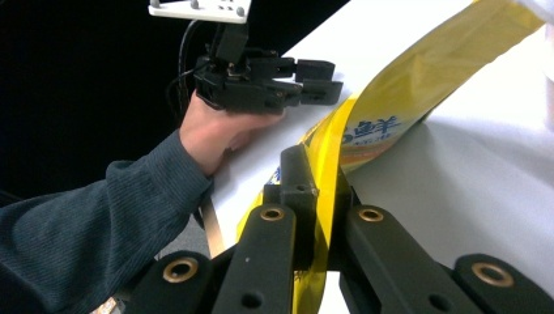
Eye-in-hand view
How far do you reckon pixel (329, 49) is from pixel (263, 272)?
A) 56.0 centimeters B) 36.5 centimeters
B)

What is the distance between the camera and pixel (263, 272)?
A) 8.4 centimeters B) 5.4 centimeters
B)

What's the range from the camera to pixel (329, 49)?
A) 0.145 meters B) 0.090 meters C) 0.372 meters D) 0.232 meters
C)

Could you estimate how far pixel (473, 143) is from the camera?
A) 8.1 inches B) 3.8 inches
A)

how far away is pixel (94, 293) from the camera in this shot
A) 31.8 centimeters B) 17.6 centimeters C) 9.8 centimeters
A)

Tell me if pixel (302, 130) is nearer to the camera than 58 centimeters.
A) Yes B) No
A)

